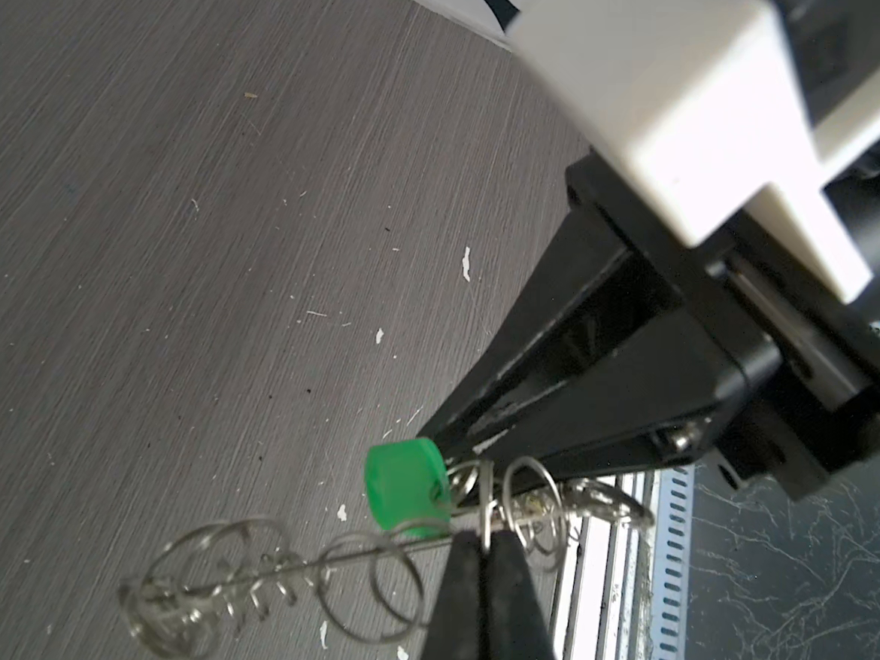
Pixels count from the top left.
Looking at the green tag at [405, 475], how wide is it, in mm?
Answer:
About 23 millimeters across.
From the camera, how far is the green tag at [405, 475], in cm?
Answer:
I'd estimate 13.0 centimeters.
